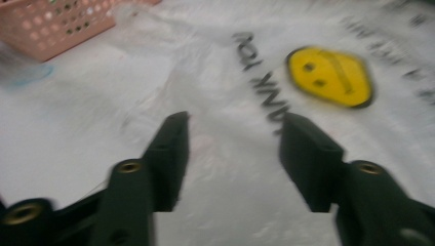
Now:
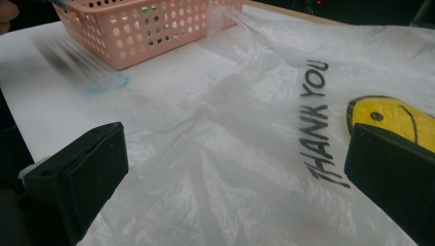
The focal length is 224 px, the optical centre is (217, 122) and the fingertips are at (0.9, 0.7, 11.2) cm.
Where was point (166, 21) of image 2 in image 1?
[79, 7]
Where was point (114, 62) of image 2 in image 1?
[35, 54]
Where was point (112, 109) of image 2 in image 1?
[36, 96]
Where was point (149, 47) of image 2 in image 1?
[69, 35]
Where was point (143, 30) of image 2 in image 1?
[56, 19]
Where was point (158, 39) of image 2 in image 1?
[77, 26]
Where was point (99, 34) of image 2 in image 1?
[9, 28]
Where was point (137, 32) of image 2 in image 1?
[51, 22]
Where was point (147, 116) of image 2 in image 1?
[69, 97]
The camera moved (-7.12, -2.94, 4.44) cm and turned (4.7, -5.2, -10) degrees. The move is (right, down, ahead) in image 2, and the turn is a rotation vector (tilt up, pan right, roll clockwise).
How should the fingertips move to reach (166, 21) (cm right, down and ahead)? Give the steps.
Same point in image 1: (79, 7)
Lens distortion: small
With the camera's turn undone = (79, 7) rotated by (-4.7, 5.2, 10) degrees = (129, 15)
Shift in x = 129 − 166 = -37 px
Pixels from centre = 129 − 217 = -88 px
Depth = (focal length × move right − pixels from centre × move ahead) ÷ shift = (224 × (-7.12) − (-88) × 4.44) ÷ (-37) = (-1594.88 − (-390.72)) ÷ (-37) = -1204.16 ÷ (-37) = 32.5 cm
Right of the camera ≈ -7.3 cm
Down from the camera ≈ -14.9 cm
From the fingertips = (right, down, depth) − fingertips = (-7.3, -14.9, 32.5) − (0.9, 0.7, 11.2) = (-8.2, -15.6, 21.3) cm
Between the fingers? no
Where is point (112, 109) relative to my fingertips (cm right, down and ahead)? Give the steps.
Same point in image 1: (36, 96)
Lens distortion: small
With the camera's turn undone = (36, 96) rotated by (-4.7, 5.2, 10) degrees = (74, 88)
Shift in x = 74 − 112 = -38 px
Pixels from centre = 74 − 217 = -143 px
Depth = (focal length × move right − pixels from centre × move ahead) ÷ shift = (224 × (-7.12) − (-143) × 4.44) ÷ (-38) = (-1594.88 − (-634.92)) ÷ (-38) = -959.96 ÷ (-38) = 25.3 cm
Right of the camera = (x − centre x) × depth ÷ focal length = (112 − 217) × 25.3 ÷ 224 = -11.9 cm
Down from the camera = (y − centre y) × depth ÷ focal length = (109 − 122) × 25.3 ÷ 224 = -1.5 cm
From the fingertips = (right, down, depth) − fingertips = (-11.9, -1.5, 25.3) − (0.9, 0.7, 11.2) = (-12.8, -2.2, 14.1) cm
Between the fingers? no
